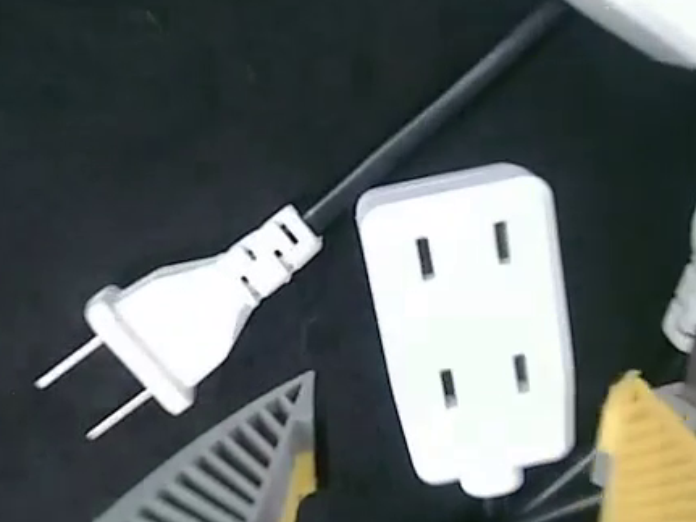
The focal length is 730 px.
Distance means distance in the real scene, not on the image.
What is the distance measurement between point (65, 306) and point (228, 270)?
3.3 cm

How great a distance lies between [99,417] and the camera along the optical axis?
0.463ft

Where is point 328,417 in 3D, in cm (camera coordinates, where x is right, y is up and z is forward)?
(-0.4, -3.0, 14.0)

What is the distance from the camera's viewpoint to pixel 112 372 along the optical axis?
5.47 inches

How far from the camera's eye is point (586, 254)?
0.131m

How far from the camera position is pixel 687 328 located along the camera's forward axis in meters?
0.124

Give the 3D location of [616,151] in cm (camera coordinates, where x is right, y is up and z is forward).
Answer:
(4.6, 1.9, 12.7)

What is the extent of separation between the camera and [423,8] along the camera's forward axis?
12.2 centimetres

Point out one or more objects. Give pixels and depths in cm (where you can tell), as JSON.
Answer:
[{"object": "white two-socket outlet block", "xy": [470, 319]}, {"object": "loose white two-prong plug", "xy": [171, 328], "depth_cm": 13.0}]

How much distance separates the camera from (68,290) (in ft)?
0.444

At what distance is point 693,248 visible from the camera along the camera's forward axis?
4.71 inches

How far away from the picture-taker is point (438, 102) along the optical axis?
0.125 meters

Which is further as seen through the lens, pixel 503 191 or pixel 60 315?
pixel 60 315

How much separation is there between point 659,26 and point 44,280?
11.0 cm

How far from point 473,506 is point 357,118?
0.078 m

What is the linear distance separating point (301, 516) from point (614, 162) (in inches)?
3.50

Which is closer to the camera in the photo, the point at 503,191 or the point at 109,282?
the point at 503,191
